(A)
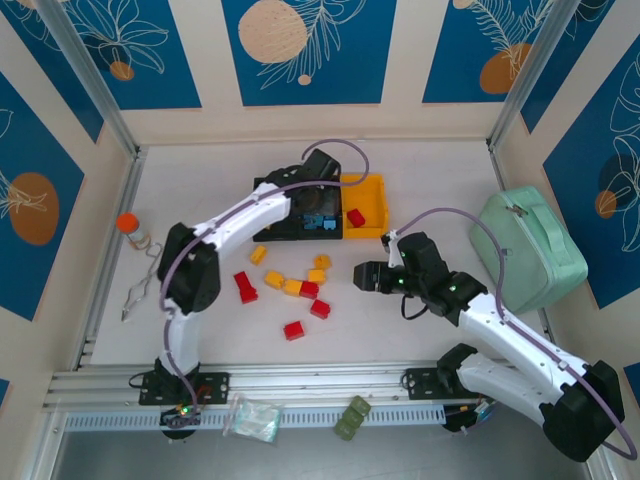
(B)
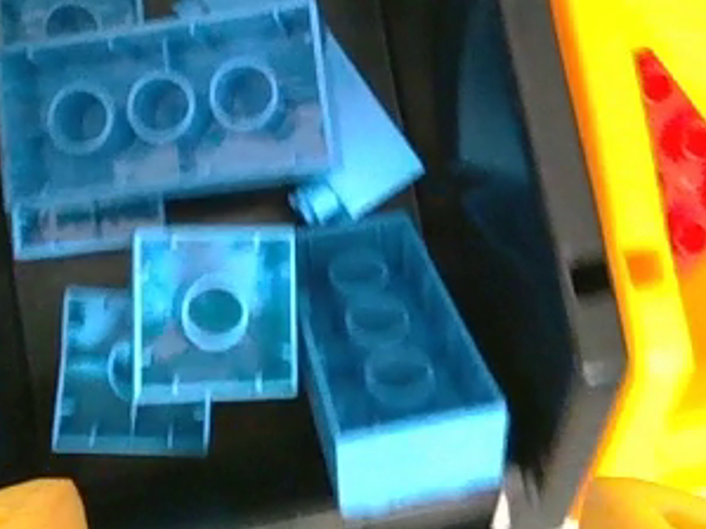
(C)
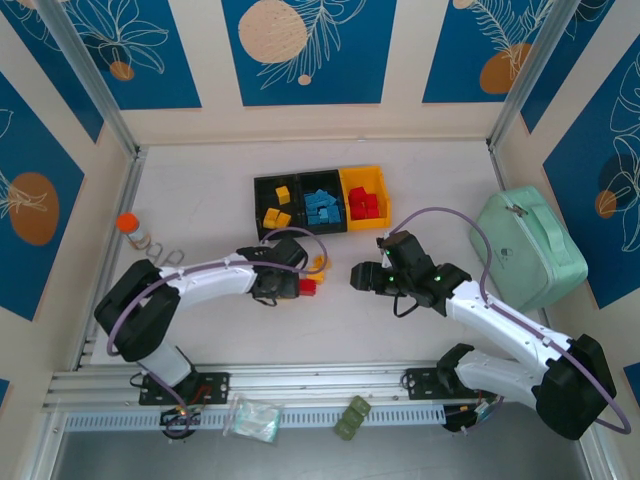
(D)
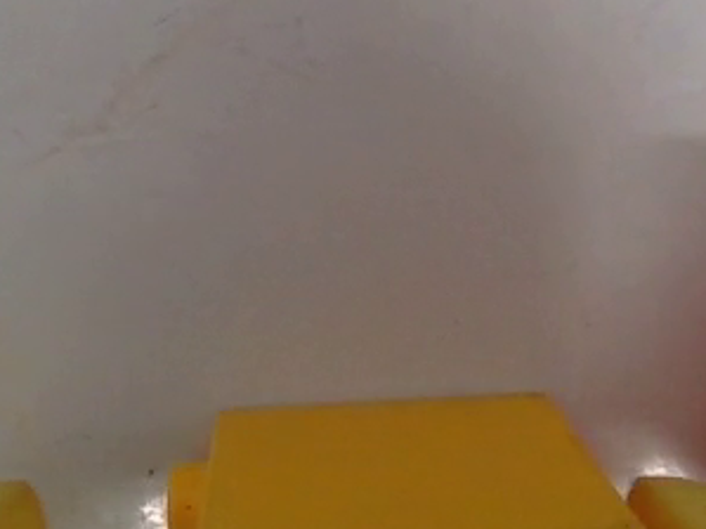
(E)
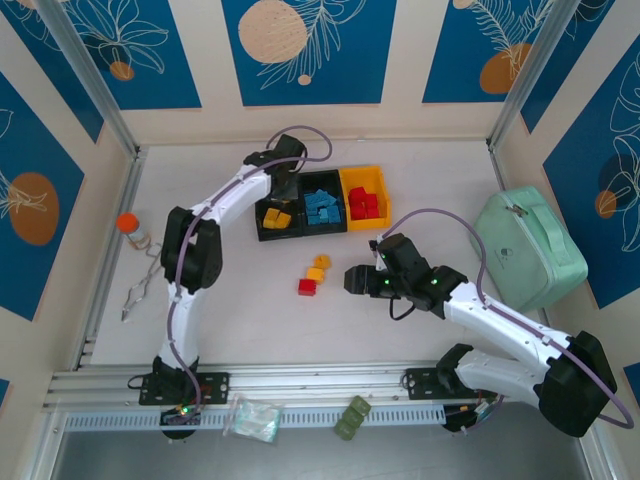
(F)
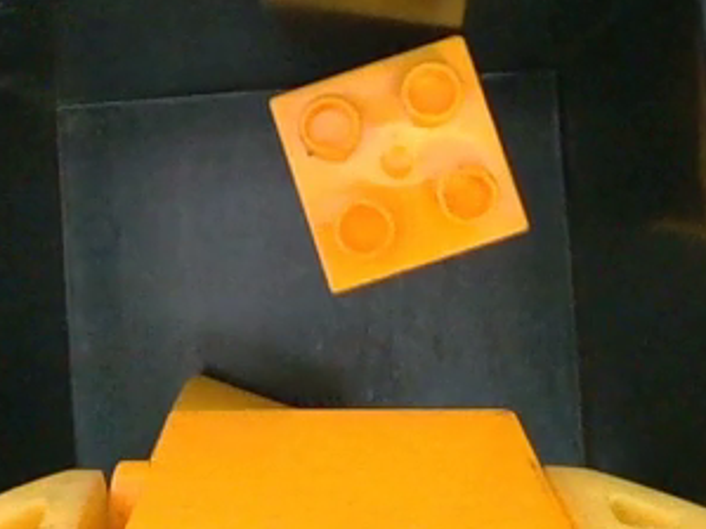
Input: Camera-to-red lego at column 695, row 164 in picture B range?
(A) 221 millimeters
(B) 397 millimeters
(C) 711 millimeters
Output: A
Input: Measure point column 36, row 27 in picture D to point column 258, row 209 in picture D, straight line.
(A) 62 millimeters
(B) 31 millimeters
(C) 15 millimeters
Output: B
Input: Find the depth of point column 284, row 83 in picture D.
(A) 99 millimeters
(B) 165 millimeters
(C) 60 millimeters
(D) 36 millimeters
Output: A
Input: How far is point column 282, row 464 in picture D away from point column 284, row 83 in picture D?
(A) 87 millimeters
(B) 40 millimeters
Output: B
